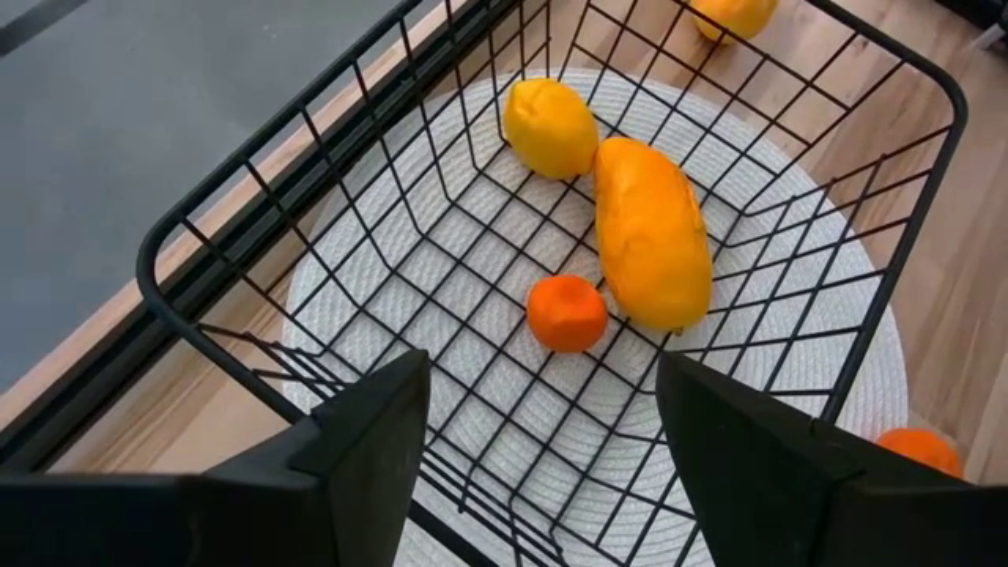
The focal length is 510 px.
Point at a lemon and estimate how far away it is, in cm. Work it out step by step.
Pixel: (550, 126)
Edge pixels: (501, 116), (597, 141)
Apparent size = √((597 - 501)² + (141 - 116)²) = 99 px
Actual size ≈ 6.0 cm
Depth = focal length × actual size / apparent size = 510 × 6.0 / 99 = 30.9 cm
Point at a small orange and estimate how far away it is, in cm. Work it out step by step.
Pixel: (567, 312)
Edge pixels: (526, 314), (607, 314)
Apparent size = 607 - 526 = 81 px
Actual size ≈ 4.2 cm
Depth = focal length × actual size / apparent size = 510 × 4.2 / 81 = 26.4 cm
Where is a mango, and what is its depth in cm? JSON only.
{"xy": [649, 230], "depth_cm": 26.3}
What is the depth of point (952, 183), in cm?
37.3
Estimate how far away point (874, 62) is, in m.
0.404
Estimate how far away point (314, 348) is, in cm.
28.1
